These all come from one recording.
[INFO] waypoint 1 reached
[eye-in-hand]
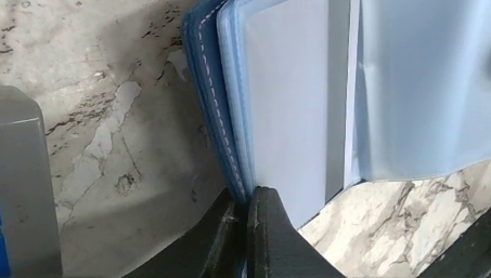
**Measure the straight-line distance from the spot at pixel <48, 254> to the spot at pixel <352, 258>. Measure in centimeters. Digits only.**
16.3

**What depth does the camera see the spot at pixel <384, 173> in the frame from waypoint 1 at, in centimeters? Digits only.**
18.8

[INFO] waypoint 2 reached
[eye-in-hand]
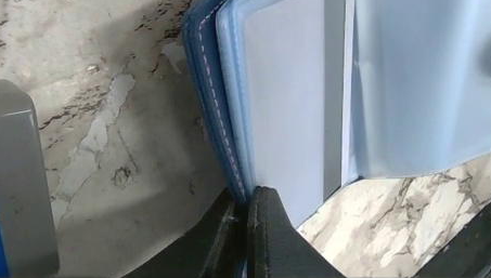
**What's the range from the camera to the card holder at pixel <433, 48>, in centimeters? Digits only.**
15.7

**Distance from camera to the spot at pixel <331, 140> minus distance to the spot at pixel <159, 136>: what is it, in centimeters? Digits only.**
3.1

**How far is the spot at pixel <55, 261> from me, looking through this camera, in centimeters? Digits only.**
10.5

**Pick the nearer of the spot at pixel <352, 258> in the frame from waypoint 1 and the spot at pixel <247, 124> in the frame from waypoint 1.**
spot at pixel <247, 124> in the frame from waypoint 1

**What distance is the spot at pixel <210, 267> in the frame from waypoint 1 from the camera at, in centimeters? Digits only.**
8.5

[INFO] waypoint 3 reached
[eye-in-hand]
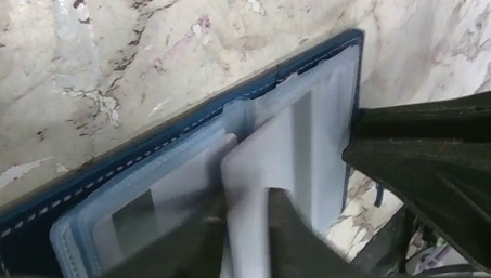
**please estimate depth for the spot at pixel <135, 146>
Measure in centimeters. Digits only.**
13.0

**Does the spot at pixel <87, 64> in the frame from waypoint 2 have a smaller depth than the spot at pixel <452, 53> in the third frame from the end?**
Yes.

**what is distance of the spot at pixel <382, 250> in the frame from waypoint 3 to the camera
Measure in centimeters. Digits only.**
35.4

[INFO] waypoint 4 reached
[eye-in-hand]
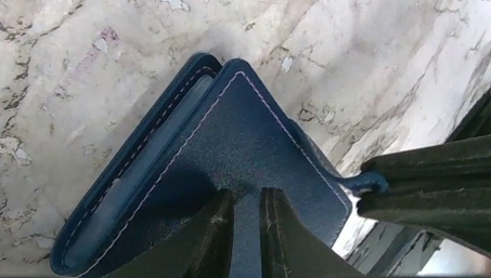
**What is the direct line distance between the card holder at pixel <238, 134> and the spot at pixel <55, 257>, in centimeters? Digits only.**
6.1

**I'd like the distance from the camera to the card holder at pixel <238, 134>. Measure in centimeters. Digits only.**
14.4

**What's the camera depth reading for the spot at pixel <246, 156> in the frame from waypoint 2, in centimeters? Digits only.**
13.5

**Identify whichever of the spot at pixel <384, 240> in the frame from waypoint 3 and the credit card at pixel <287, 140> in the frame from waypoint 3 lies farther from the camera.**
spot at pixel <384, 240> in the frame from waypoint 3

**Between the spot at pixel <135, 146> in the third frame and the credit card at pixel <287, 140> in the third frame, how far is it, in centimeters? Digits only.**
6.0

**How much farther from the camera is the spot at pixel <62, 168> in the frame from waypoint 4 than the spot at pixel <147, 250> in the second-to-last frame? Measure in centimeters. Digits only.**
3.1

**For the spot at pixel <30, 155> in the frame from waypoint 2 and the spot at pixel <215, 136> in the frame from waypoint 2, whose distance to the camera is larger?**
spot at pixel <215, 136> in the frame from waypoint 2

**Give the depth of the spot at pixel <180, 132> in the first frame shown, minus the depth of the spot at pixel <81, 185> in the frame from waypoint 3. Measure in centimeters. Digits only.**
2.3

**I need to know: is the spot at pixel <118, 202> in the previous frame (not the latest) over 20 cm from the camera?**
No.

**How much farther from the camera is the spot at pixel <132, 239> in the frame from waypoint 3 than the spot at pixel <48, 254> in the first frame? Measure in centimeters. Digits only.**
2.6

